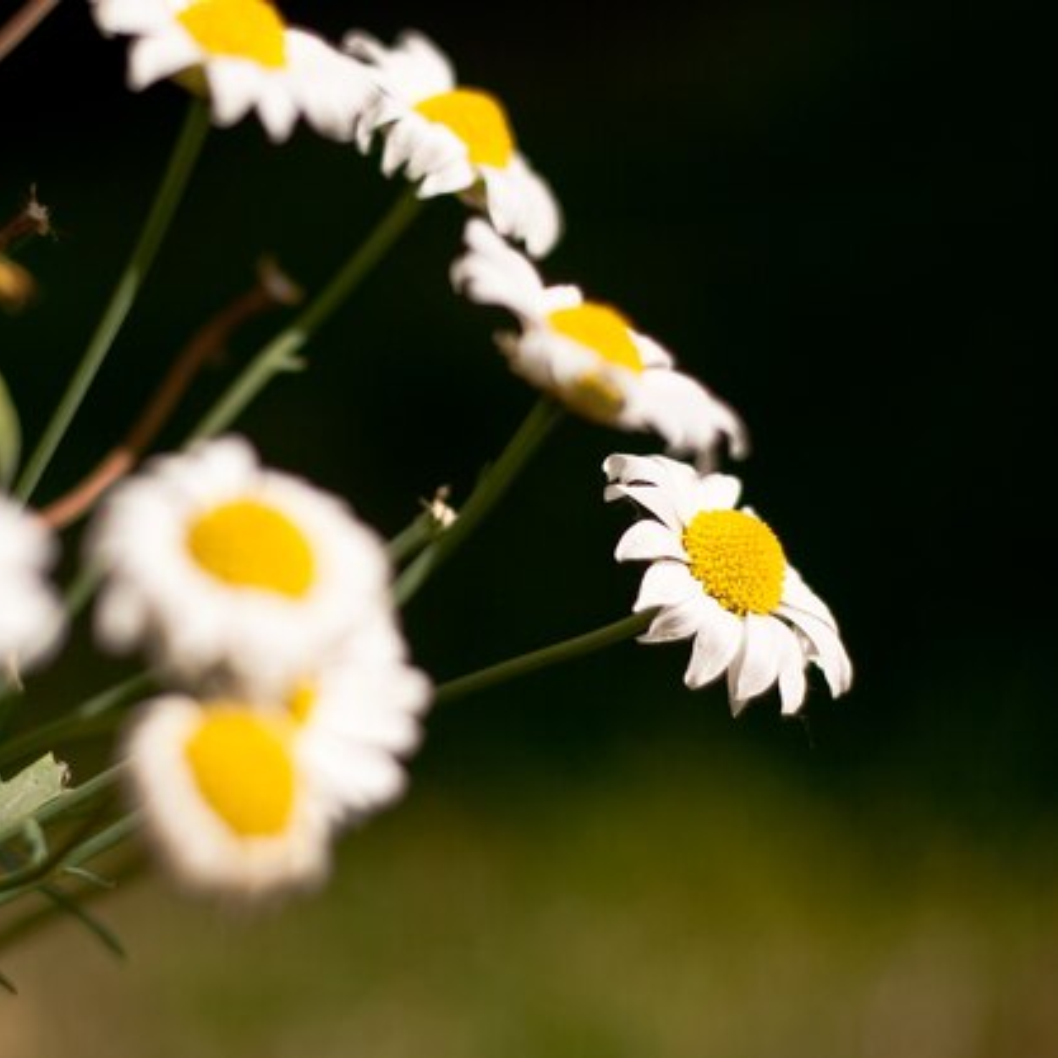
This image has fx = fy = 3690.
Estimate the distance from the camera to the yellow pollen disc at (242, 770). [millimetres] No need to be exact. Answer in JSON. Answer: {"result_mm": 340}
How much does the yellow pollen disc at (242, 770) measure along its longest side? [millimetres] No need to be exact. Answer in JSON. Answer: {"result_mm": 13}
distance camera the green stem at (123, 295)
[millimetres] No need to be exact. Answer in JSON. Answer: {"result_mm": 453}
